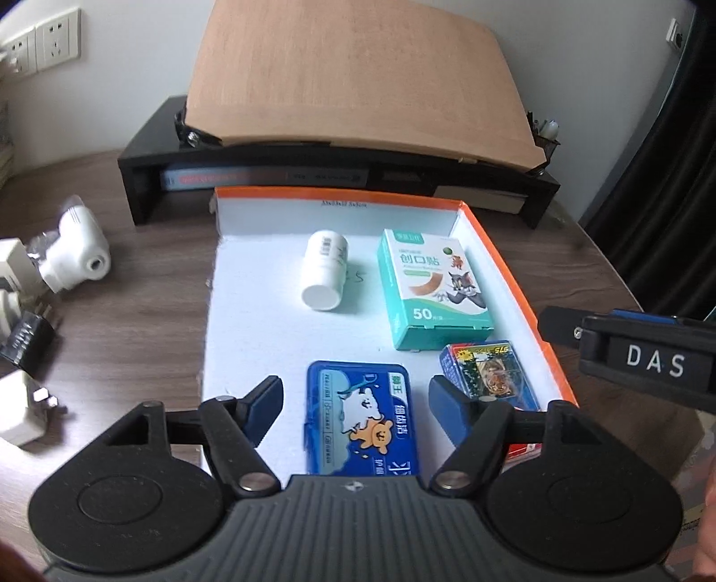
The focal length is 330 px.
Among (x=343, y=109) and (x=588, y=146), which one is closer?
(x=343, y=109)

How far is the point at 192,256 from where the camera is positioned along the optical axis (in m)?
0.256

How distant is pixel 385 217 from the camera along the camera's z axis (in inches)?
11.52

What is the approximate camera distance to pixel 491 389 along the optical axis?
0.203 metres

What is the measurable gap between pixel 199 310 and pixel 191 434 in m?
0.154

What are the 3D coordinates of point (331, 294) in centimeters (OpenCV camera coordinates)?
(-1.7, -0.8, 22.6)

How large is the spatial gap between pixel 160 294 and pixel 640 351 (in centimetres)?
28.0

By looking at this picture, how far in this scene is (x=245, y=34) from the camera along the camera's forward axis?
0.243 metres

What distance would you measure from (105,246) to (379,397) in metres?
0.234

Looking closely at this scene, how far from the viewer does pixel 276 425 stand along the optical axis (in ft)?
0.601

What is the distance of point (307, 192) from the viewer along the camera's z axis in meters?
0.262

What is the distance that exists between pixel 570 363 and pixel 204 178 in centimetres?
40.7

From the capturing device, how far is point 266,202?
0.259 metres

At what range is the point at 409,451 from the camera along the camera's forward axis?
15.6 centimetres

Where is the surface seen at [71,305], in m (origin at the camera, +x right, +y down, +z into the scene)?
(-0.233, -0.001, 0.199)

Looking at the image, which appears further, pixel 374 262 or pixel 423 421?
pixel 374 262

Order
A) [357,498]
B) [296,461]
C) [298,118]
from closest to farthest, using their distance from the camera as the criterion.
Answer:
[357,498]
[296,461]
[298,118]
